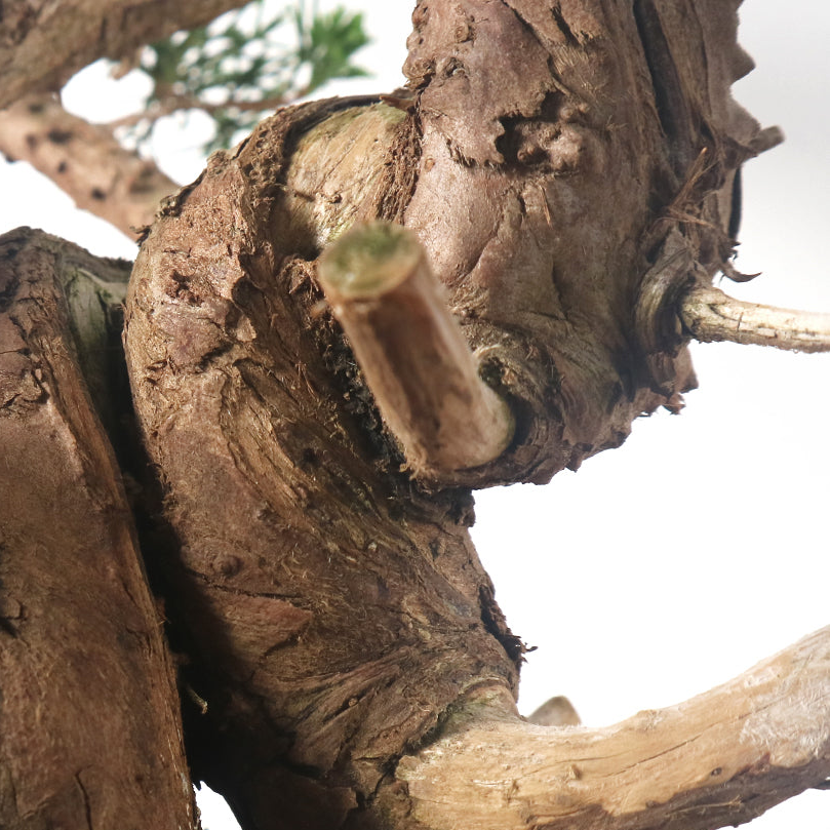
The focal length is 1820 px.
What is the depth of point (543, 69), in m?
0.184
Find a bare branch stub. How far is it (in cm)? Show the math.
Location: (412, 352)
Endpoints: (349, 232), (474, 467)
Size in the image = sqrt((474 - 349)^2 + (467 - 232)^2) = 266 px
Real size ≈ 2.2 cm
Depth = focal length * real size / size in the image = 1820 * 2.2 / 266 = 15.1 cm
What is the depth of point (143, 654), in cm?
18.9
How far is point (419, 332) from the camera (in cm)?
15.0
